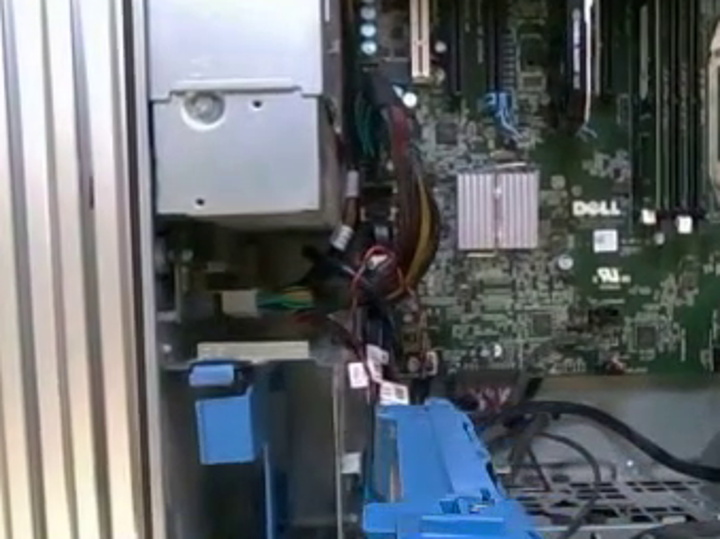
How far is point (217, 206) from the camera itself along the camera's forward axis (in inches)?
12.97

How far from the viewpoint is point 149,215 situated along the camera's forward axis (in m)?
0.327

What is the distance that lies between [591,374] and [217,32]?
0.917 ft

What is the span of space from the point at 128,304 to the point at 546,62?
0.893 feet

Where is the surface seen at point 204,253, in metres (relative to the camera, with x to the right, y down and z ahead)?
(-0.068, -0.007, 0.374)

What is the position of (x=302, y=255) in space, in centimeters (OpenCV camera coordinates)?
(-2.9, -0.6, 42.9)

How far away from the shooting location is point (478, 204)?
468mm

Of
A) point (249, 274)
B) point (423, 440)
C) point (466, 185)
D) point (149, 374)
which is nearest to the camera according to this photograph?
point (423, 440)

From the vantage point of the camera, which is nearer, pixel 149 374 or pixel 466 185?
pixel 149 374

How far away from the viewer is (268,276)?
0.415m

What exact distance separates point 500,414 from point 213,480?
16.9 cm

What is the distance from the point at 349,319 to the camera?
425 mm

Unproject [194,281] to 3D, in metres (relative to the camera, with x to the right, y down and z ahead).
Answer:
(-0.071, 0.005, 0.366)

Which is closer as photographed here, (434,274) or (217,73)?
(217,73)

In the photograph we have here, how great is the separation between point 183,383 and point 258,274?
8.1 cm

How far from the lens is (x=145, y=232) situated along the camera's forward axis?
327 millimetres

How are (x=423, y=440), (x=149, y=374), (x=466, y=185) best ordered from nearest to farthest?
(x=423, y=440) < (x=149, y=374) < (x=466, y=185)

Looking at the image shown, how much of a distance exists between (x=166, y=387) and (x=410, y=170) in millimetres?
155

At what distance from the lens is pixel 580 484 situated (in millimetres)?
466

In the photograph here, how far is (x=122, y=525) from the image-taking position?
0.503 m

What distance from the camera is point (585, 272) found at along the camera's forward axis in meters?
0.473

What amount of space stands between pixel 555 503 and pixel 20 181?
0.357m

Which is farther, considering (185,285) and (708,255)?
(708,255)
